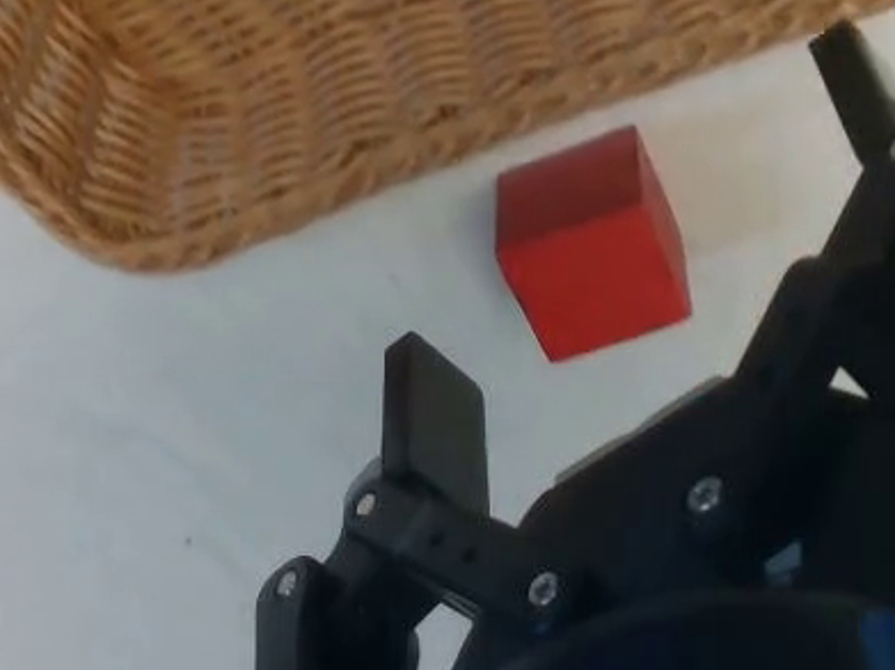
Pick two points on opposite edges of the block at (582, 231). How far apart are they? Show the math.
Physical span ≈ 6.4 cm
Edges: (555, 156), (623, 340)
Span in the image = √((623 - 555)² + (340 - 156)²) = 196 px
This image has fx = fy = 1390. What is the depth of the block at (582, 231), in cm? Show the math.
Distance = focal length × physical span / span in the image = 1390 × 6.4 / 196 = 45.4 cm
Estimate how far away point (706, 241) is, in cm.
48.0
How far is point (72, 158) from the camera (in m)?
0.413
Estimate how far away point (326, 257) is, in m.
0.490
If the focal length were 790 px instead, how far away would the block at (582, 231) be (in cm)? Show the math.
Distance = focal length × physical span / span in the image = 790 × 6.4 / 196 = 25.8 cm
